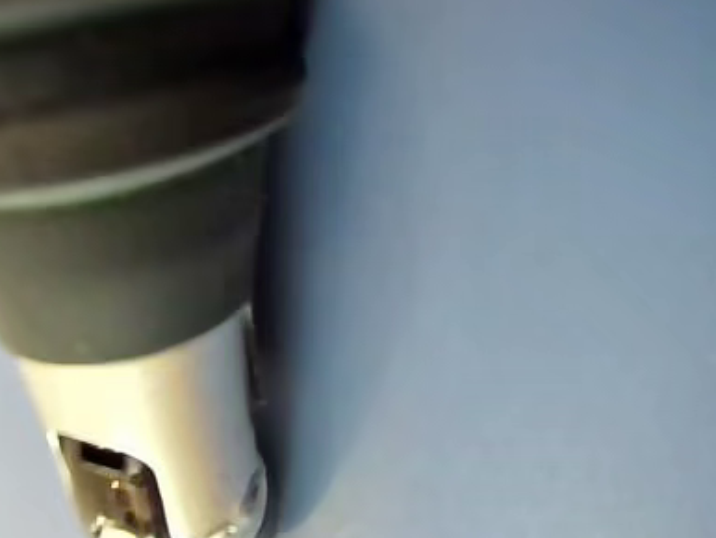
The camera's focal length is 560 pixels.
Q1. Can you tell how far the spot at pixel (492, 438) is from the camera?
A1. roughly 7.6 cm

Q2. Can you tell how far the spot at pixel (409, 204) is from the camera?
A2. roughly 6.2 cm

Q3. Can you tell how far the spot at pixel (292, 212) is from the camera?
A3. roughly 7.0 cm

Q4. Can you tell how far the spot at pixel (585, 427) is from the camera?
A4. roughly 7.0 cm

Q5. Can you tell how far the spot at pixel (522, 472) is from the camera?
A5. roughly 7.8 cm

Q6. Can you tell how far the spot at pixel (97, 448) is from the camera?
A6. roughly 7.4 cm

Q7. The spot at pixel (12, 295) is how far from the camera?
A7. roughly 6.0 cm

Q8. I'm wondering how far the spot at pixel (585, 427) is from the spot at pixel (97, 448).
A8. roughly 6.2 cm

